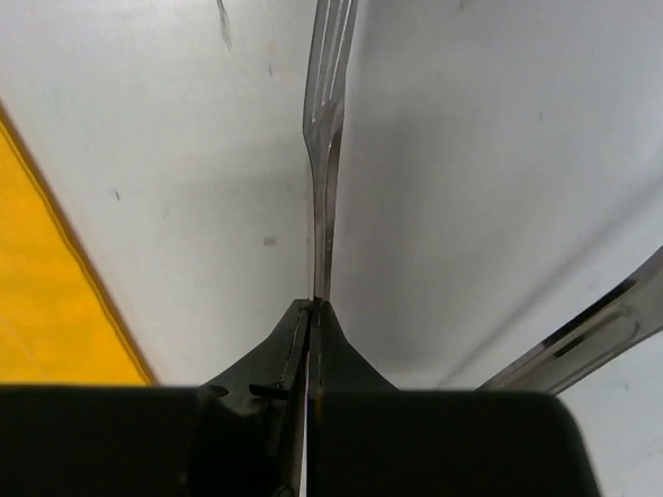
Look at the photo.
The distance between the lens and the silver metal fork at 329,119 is 13.0cm.
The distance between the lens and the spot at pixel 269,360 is 9.1cm.
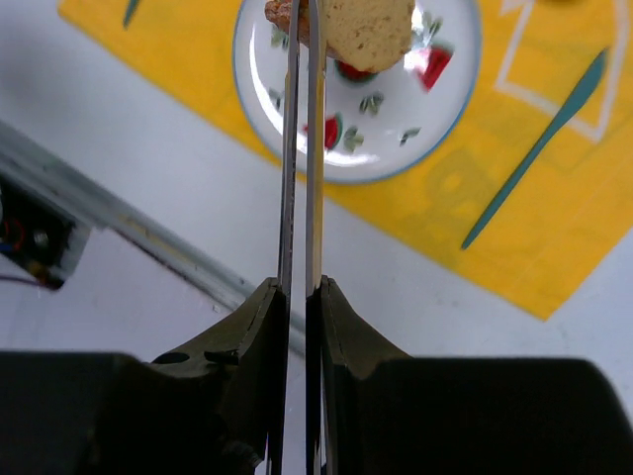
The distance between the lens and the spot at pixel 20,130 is 42.3cm.
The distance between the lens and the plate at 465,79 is 31.6cm.
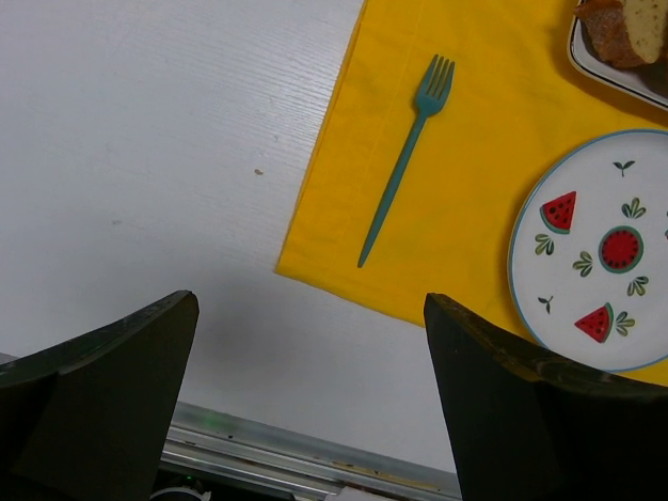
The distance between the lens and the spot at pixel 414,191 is 34.3cm.
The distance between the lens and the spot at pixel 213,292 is 34.2cm.
